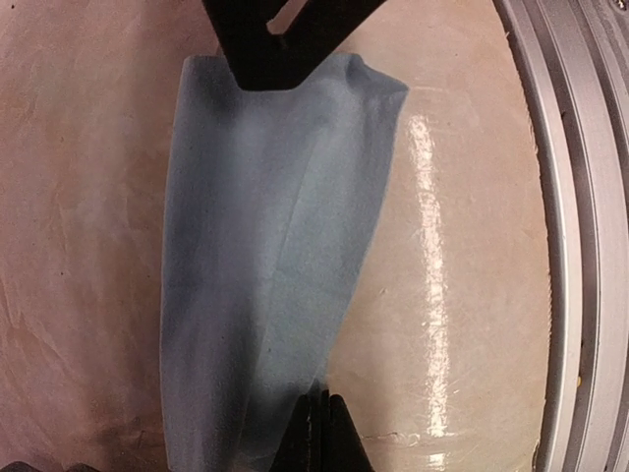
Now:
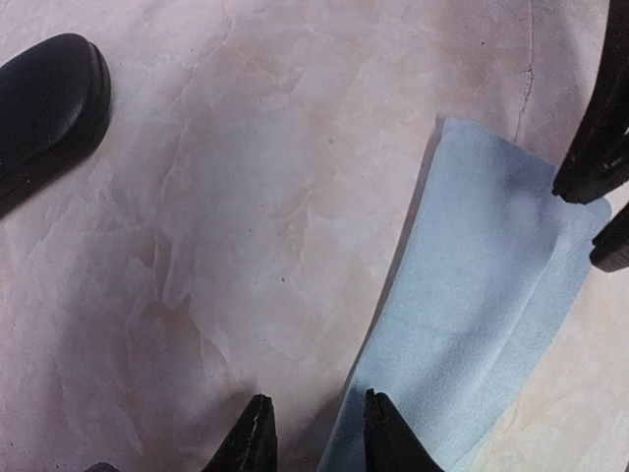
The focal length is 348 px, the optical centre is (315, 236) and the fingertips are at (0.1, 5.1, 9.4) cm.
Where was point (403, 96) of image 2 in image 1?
[109, 62]
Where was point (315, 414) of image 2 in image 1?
[125, 377]
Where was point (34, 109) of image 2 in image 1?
out of view
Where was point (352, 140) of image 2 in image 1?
[75, 129]
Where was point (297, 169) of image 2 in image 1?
[46, 178]
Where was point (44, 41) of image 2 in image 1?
out of view
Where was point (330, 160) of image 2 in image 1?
[64, 157]
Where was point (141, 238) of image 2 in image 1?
out of view
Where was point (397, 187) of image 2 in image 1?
[114, 150]
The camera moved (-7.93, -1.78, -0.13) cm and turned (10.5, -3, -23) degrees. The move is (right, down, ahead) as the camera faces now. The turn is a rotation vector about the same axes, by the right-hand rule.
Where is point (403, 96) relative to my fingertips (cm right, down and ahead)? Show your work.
Same point in image 1: (109, 62)
Lens distortion: too large to triangulate
Depth ≈ 12.4 cm
Right of the camera ≈ 3.4 cm
Down from the camera ≈ -5.4 cm
From the fingertips = (right, down, depth) − fingertips = (3.4, -5.4, 12.4) − (0.1, 5.1, 9.4) = (3.3, -10.5, 3.0) cm
Between the fingers? no
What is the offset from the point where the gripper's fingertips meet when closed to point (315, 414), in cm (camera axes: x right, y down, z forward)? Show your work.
Same point in image 1: (125, 377)
Lens distortion: too large to triangulate
Depth ≈ 9.9 cm
Right of the camera ≈ 0.0 cm
Down from the camera ≈ 5.6 cm
From the fingertips = (right, down, depth) − fingertips = (0.0, 5.6, 9.9) − (0.1, 5.1, 9.4) = (-0.1, 0.5, 0.5) cm
Between the fingers? yes
